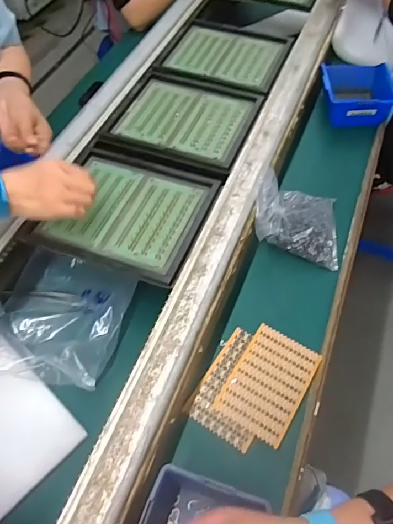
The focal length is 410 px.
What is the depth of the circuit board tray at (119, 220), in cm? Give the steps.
Opposite edges: (33, 230), (173, 279)
Actual size ≈ 21.0 cm
Apparent size = sqrt((173 - 33)^2 + (279 - 230)^2) = 148 px
Depth = focal length * actual size / apparent size = 410 * 21.0 / 148 = 58.2 cm
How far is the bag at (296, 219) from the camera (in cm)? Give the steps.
Opposite edges: (269, 168), (337, 270)
Actual size ≈ 17.9 cm
Apparent size = sqrt((337 - 269)^2 + (270 - 168)^2) = 123 px
Depth = focal length * actual size / apparent size = 410 * 17.9 / 123 = 59.7 cm
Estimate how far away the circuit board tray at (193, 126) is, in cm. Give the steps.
Opposite edges: (130, 104), (245, 137)
Actual size ≈ 19.8 cm
Apparent size = sqrt((245 - 130)^2 + (137 - 104)^2) = 120 px
Depth = focal length * actual size / apparent size = 410 * 19.8 / 120 = 67.7 cm
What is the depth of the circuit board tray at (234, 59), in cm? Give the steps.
Opposite edges: (176, 45), (278, 70)
Actual size ≈ 19.9 cm
Apparent size = sqrt((278 - 176)^2 + (70 - 45)^2) = 105 px
Depth = focal length * actual size / apparent size = 410 * 19.9 / 105 = 77.7 cm
